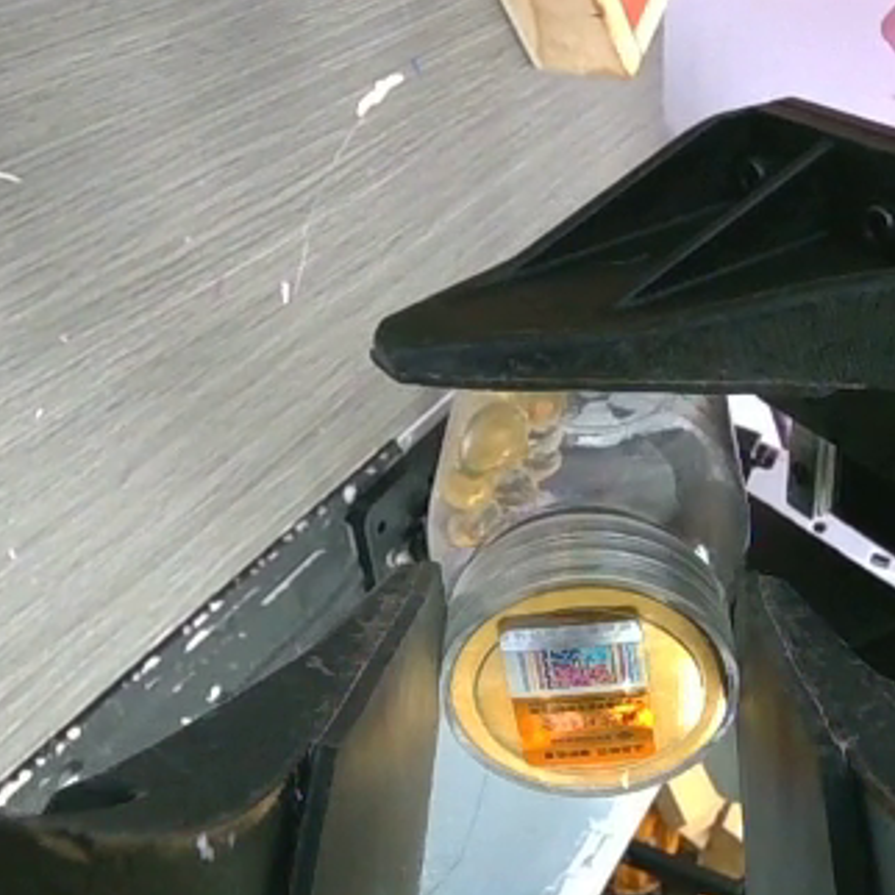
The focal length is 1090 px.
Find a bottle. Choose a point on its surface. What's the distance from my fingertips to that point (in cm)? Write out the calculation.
Where the fingertips would meet: pixel (578, 586), depth ≈ 14.9 cm
Bottle: pixel (585, 512), depth ≈ 14.4 cm
Forward = object depth - fingertip depth = 14.4 - 14.9 = -0.5 cm
Right of the fingertips ≈ 0.1 cm
Down from the fingertips ≈ -1.0 cm
Straight-line distance = √(forward² + right² + down²) = √((-0.5)² + 0.1² + (-1.0)²) = 1.1 cm
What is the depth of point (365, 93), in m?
0.426
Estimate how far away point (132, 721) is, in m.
0.394
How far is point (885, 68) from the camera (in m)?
0.678
